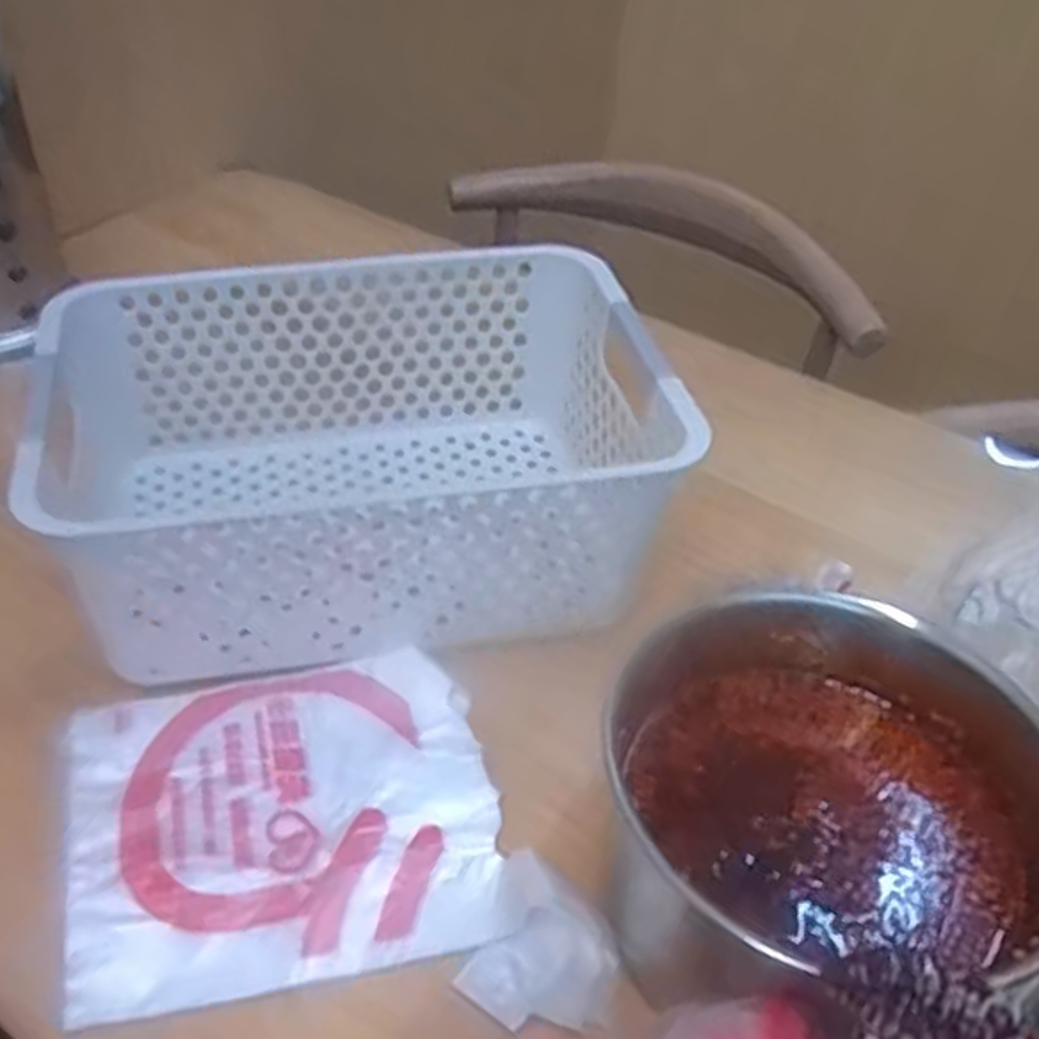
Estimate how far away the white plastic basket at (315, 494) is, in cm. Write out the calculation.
Opposite edges: (8, 494), (710, 432)
True size ≈ 36.9 cm
Apparent size = √((710 − 8)² + (494 − 432)²) = 705 px
Focal length ≈ 1020 px
Distance from the camera = focal length × true size / apparent size = 1020 × 36.9 / 705 = 53.4 cm
